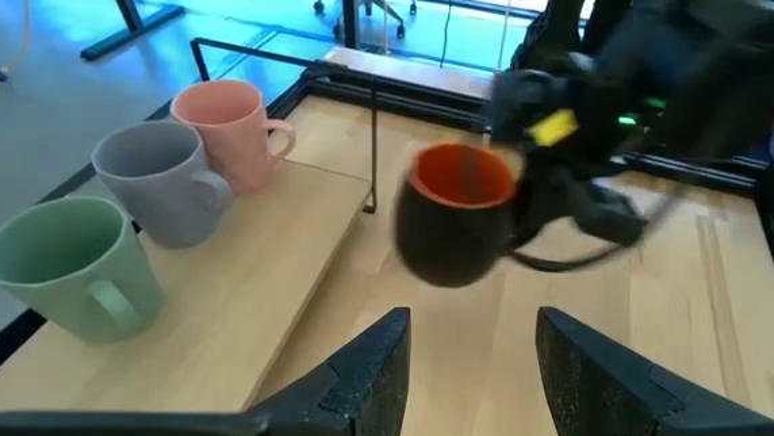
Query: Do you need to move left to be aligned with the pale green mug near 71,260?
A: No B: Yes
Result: B
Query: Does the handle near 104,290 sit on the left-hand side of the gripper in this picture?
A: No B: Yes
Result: B
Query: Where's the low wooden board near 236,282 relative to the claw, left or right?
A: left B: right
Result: A
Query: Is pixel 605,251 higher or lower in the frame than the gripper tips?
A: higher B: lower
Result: A
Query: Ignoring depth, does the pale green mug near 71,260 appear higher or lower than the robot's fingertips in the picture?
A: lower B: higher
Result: B
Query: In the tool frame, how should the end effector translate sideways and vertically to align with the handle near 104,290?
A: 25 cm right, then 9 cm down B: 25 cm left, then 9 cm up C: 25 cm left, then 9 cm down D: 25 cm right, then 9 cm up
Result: C
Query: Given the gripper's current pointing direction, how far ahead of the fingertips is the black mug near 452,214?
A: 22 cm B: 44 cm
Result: A
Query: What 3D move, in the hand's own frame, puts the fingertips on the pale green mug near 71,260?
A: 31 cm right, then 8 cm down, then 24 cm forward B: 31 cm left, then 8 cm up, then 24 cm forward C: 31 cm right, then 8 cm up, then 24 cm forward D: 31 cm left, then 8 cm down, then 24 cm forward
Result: D
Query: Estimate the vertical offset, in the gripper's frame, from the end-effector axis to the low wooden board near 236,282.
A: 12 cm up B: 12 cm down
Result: B
